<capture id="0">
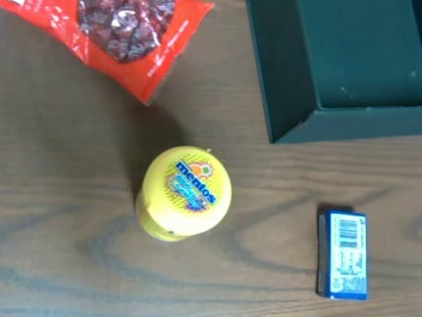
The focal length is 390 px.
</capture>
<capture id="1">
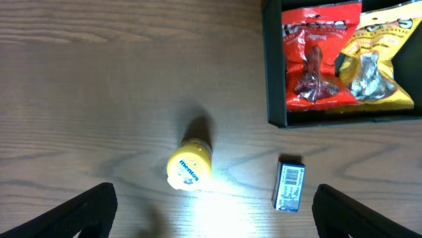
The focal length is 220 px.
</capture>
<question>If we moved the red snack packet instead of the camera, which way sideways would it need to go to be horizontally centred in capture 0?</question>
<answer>Right</answer>
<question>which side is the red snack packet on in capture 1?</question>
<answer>Right</answer>
